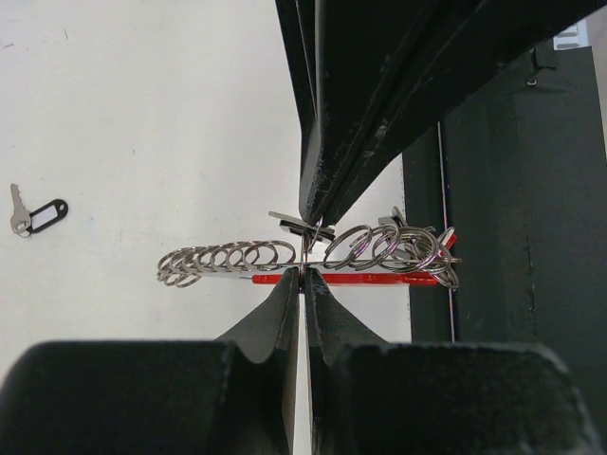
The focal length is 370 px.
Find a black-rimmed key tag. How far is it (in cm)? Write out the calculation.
Pixel: (53, 212)
Edge pixels: (31, 224), (67, 204)
Apparent size = sqrt((67 - 31)^2 + (224 - 204)^2) = 41 px
Physical size ≈ 4.1 cm
Depth = focal length * physical size / apparent size = 370 * 4.1 / 41 = 37.0 cm
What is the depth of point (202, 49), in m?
0.373
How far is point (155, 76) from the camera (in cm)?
37.5
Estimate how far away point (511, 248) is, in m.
0.310
